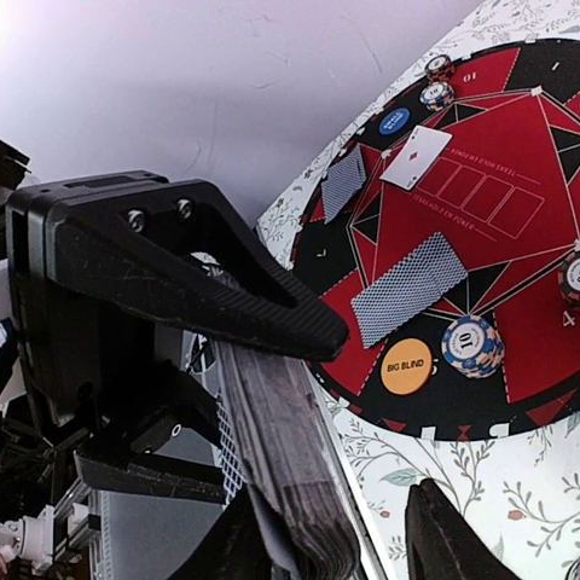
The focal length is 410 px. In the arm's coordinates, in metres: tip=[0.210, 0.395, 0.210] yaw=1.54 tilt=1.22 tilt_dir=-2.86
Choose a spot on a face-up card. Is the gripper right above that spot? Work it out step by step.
Face-up card: pixel (425, 144)
Where the gripper would land: (537, 514)
Offset right in the image ≈ -0.011 m
Offset up in the image ≈ 0.392 m
Image right, in the arm's axes = (cos(yaw), sin(yaw)) = (cos(1.54), sin(1.54)) = (0.031, 1.000)
Image up, in the arm's axes = (-sin(yaw), cos(yaw)) = (-1.000, 0.031)
Move = offset right * image right + offset up * image up = -0.011 * (0.031, 1.000) + 0.392 * (-1.000, 0.031) = (-0.392, 0.001) m
Target = tip + move = (0.210, 0.395) + (-0.392, 0.001) = (-0.182, 0.396) m
Length of the move = sqrt((-0.392)^2 + 0.001^2) = 0.392 m
Lined up (within 0.02 m)? 0.392 >= 0.02, so no
